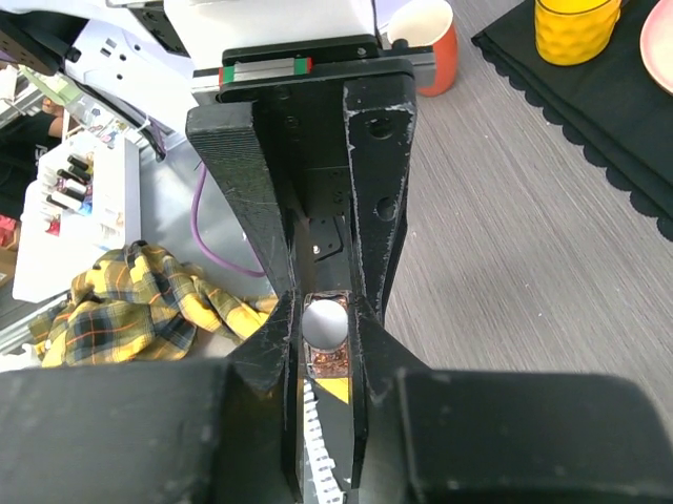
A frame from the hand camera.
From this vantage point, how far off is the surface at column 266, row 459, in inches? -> 2.3 in
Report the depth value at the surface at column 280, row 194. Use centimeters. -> 14.9 cm
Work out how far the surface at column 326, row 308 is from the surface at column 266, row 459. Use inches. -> 2.7 in
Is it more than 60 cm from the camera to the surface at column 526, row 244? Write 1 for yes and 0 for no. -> 0
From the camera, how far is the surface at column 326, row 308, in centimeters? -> 12.7 cm
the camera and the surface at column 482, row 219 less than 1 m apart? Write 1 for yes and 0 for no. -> 1
